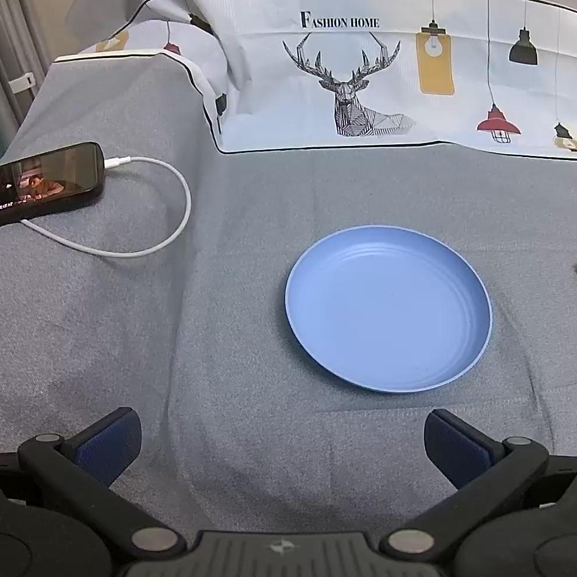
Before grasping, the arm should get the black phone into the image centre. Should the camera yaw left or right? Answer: left
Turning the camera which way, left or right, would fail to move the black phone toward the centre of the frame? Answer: right
